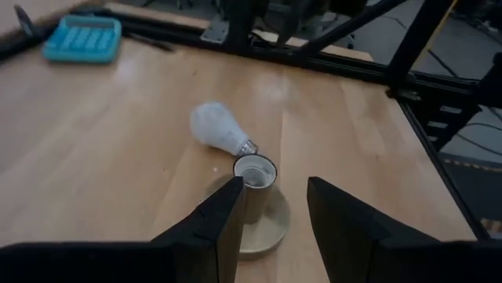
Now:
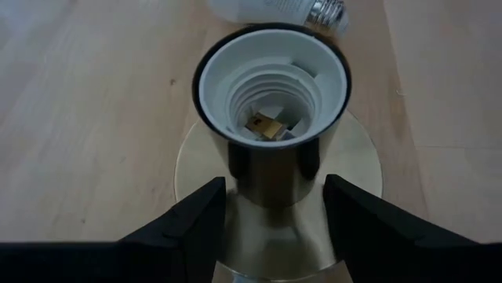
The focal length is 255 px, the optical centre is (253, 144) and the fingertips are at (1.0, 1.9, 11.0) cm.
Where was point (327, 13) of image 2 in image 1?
[250, 150]
